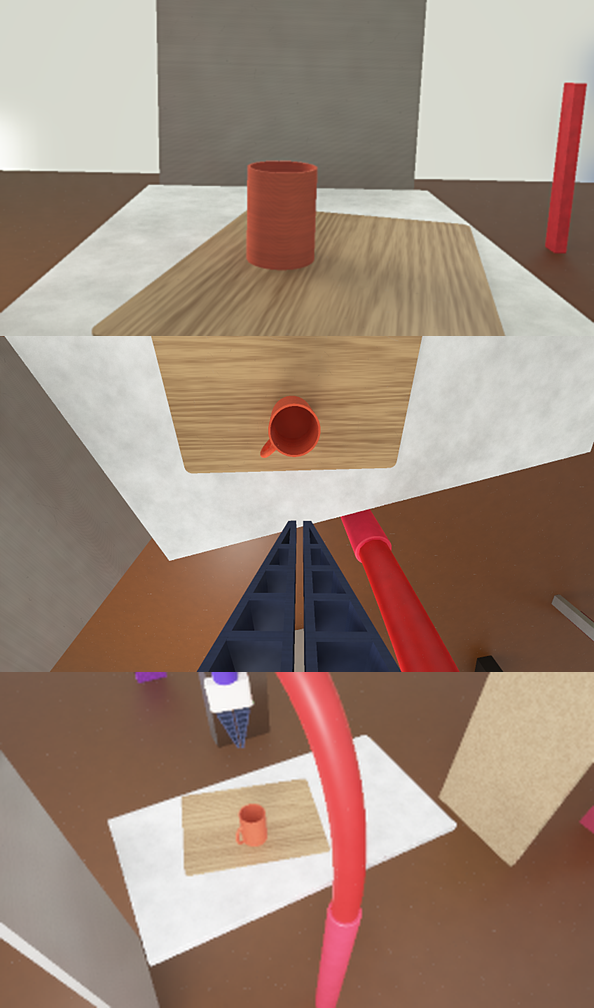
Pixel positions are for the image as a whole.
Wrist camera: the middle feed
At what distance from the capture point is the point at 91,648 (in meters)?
2.03

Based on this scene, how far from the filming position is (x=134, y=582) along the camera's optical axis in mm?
1690

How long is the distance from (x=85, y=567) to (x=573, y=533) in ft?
8.67

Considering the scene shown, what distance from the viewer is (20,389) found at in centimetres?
50.0

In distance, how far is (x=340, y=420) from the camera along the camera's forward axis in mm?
454

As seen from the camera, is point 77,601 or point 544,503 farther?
point 544,503

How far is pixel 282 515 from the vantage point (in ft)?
1.82

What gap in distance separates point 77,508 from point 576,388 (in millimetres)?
1051

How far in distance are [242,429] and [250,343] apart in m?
0.14

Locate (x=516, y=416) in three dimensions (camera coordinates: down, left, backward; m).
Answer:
(-0.169, -0.426, -0.470)

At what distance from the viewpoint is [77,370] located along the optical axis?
1.298ft

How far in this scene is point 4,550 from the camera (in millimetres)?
411

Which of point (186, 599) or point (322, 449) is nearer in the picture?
point (322, 449)

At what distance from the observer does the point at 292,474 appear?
50.6cm

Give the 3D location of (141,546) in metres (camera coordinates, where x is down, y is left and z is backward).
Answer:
(0.124, 0.456, -0.709)

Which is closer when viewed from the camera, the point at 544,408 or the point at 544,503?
the point at 544,408

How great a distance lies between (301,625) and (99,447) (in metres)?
1.97
